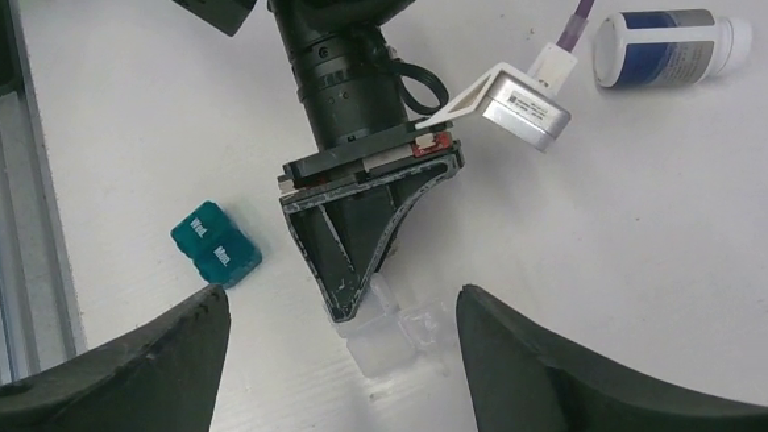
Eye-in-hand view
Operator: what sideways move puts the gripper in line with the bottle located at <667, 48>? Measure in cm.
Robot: 21.6 centimeters to the right
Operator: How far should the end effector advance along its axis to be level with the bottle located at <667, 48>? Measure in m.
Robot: 0.234 meters
